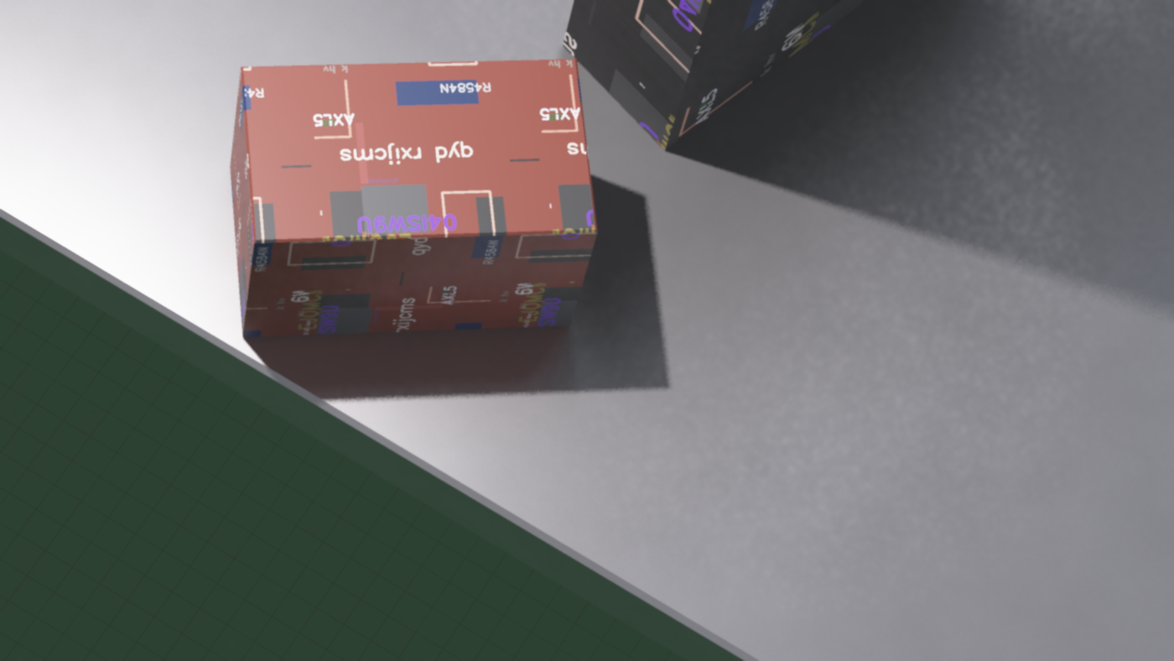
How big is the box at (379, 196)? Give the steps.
True size ≈ 12.6 cm
Opposite edges: (232, 202), (591, 189)
Size in the image = √((591 − 232)² + (202 − 189)²) = 359 px
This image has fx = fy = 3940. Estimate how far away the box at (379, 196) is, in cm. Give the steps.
Distance = focal length × true size ÷ size in the image = 3940 × 12.6 ÷ 359 = 138.3 cm
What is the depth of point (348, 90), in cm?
132.8
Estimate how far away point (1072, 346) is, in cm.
140.4
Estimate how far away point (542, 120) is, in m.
1.33
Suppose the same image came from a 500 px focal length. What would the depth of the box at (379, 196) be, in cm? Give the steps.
Distance = focal length × true size ÷ size in the image = 500 × 12.6 ÷ 359 = 17.5 cm
